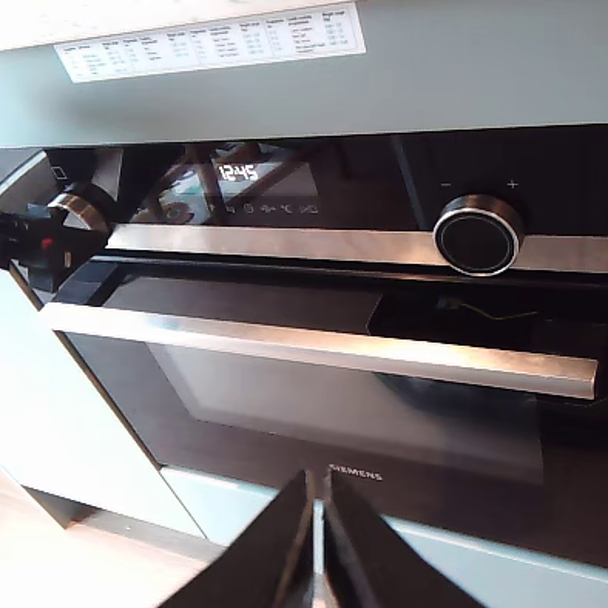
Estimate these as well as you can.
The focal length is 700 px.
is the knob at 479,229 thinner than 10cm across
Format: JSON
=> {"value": true}
